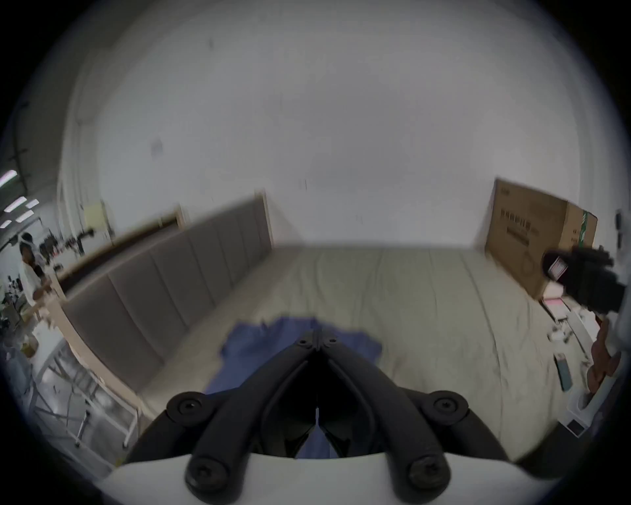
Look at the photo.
Prompt: Depth check: is the spot at (x=313, y=292) in front of the spot at (x=370, y=310) from the camera's point of view? Answer yes or no.
Response: No

Prompt: Tell me if the spot at (x=232, y=246) is nearer to the camera than 200 centimetres. Answer yes or no.
Response: Yes

Prompt: how far away is the spot at (x=305, y=194) from the camera in this shot
Response: 109.3 centimetres

Prompt: Is the spot at (x=212, y=380) less than 20 centimetres from the camera? Answer yes or no.
Response: No

